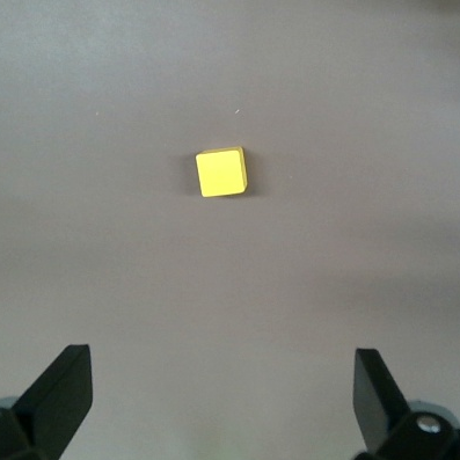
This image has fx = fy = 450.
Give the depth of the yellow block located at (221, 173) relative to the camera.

approximately 505 millimeters

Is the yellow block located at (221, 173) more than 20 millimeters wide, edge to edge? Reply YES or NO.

YES

